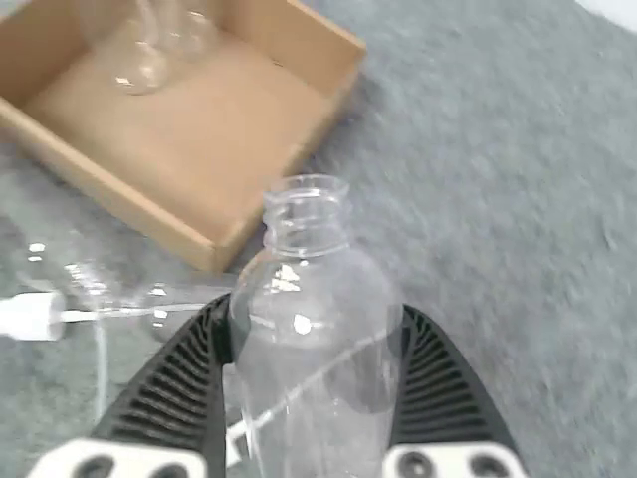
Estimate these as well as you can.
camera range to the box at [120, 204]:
23.5 centimeters
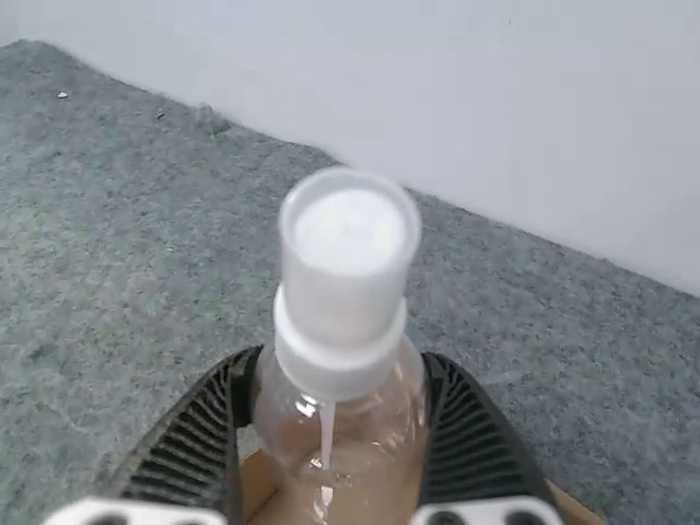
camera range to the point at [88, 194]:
39.6 centimeters
